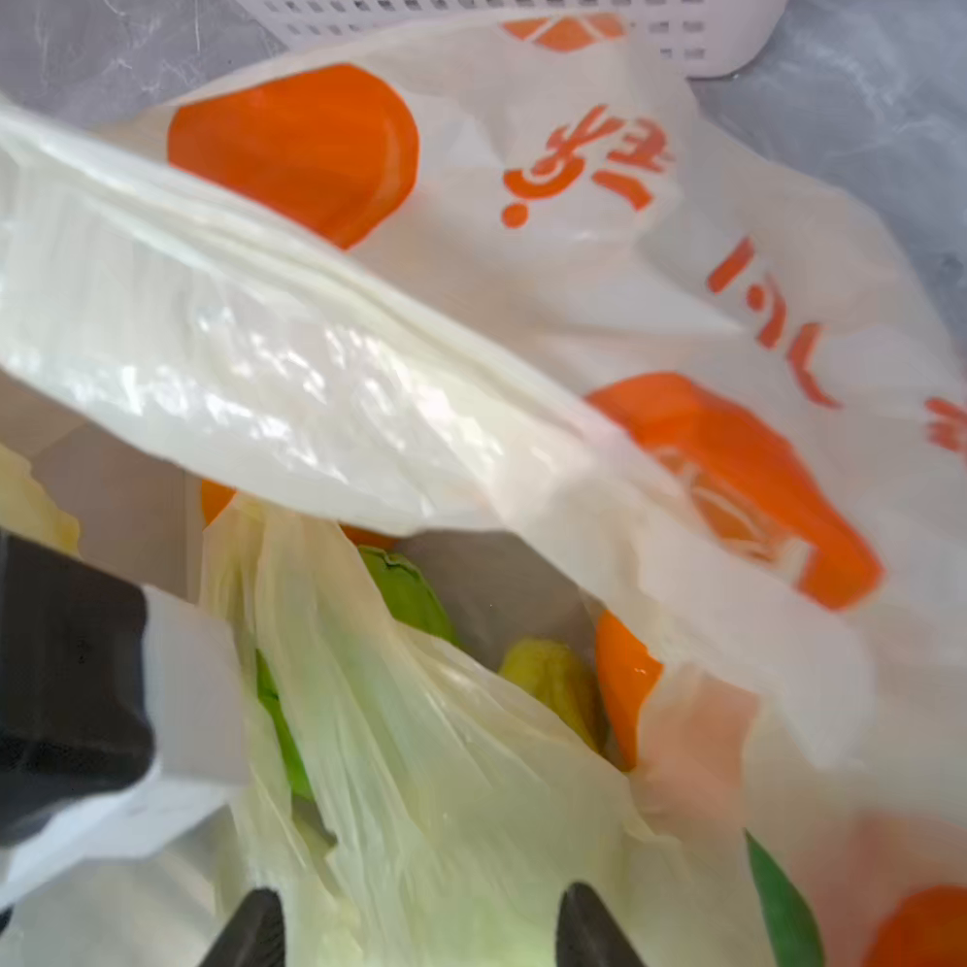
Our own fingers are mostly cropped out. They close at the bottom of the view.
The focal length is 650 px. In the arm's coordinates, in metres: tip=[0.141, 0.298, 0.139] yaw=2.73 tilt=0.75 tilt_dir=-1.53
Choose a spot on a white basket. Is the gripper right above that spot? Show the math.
White basket: at (711, 22)
Going straight down, the gripper lands at: (561, 784)
Offset right in the image ≈ 0.061 m
Offset up in the image ≈ 0.219 m
Image right, in the arm's axes = (cos(yaw), sin(yaw)) = (cos(2.73), sin(2.73)) = (-0.916, 0.400)
Image up, in the arm's axes = (-sin(yaw), cos(yaw)) = (-0.400, -0.916)
Move = offset right * image right + offset up * image up = 0.061 * (-0.916, 0.400) + 0.219 * (-0.400, -0.916) = (-0.143, -0.176) m
Target = tip + move = (0.141, 0.298) + (-0.143, -0.176) = (-0.002, 0.122) m
Distance to move = sqrt((-0.143)^2 + (-0.176)^2) = 0.227 m
Lined up (within 0.02 m)? 0.227 >= 0.02, so no
